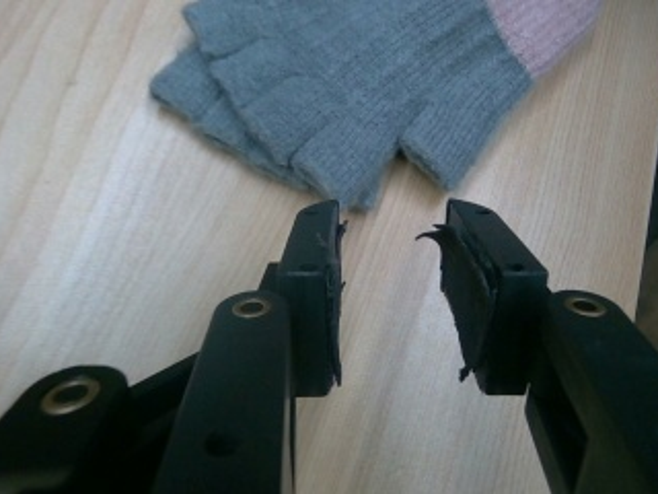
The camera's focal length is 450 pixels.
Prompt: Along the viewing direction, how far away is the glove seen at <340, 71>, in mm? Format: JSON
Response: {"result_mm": 170}

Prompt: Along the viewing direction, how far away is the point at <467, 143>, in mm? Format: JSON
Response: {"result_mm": 169}

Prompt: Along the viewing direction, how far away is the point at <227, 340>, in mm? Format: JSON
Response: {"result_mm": 68}

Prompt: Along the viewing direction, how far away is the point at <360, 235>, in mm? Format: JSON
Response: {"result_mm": 165}

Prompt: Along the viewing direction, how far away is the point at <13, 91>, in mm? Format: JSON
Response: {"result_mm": 170}

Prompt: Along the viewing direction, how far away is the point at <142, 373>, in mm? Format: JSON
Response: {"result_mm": 146}

